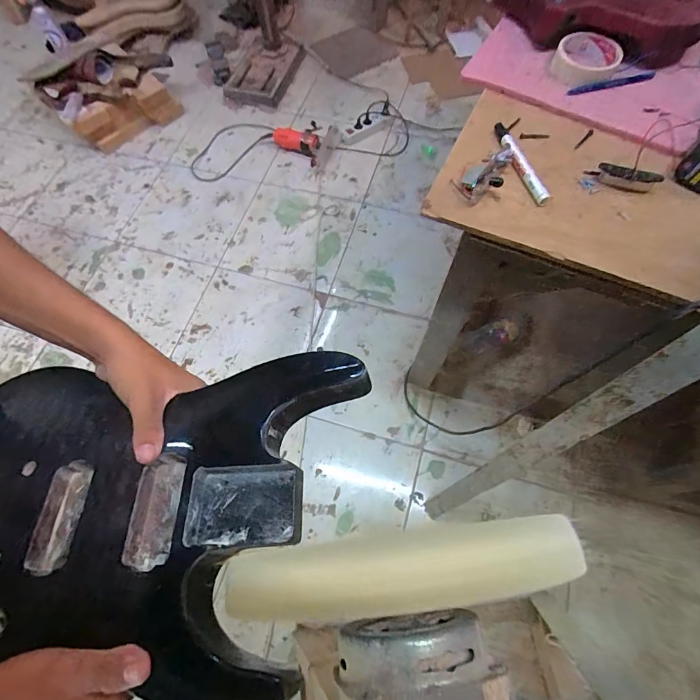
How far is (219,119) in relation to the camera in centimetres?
163.7

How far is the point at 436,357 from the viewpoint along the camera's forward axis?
92.9 cm

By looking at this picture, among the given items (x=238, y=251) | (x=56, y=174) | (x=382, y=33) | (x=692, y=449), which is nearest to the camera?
(x=692, y=449)

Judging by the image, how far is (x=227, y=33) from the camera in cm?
192.8

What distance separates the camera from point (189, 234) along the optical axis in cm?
137.6

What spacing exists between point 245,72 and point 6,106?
0.98m

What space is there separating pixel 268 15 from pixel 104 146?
36.35 inches

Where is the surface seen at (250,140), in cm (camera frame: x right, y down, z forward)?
(-39.8, -84.2, 157.9)

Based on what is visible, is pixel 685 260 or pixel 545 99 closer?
pixel 685 260

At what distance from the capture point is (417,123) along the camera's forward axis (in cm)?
152.9

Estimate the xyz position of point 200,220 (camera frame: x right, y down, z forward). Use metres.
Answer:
(-0.537, -0.465, 1.411)

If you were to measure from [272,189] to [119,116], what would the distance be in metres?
0.65

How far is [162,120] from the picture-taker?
5.071ft

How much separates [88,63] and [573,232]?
68.47 inches

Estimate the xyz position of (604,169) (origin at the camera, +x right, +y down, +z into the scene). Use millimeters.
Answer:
(320, -227, 495)

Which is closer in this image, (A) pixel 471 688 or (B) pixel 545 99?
(A) pixel 471 688

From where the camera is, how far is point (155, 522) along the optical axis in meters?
0.32

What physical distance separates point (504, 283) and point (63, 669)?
629mm

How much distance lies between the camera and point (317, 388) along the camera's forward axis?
1.126 feet

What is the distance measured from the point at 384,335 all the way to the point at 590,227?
760 millimetres

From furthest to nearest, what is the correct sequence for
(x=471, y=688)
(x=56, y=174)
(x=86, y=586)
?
1. (x=56, y=174)
2. (x=86, y=586)
3. (x=471, y=688)

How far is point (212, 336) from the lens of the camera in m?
1.21

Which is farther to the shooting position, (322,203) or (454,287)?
(322,203)
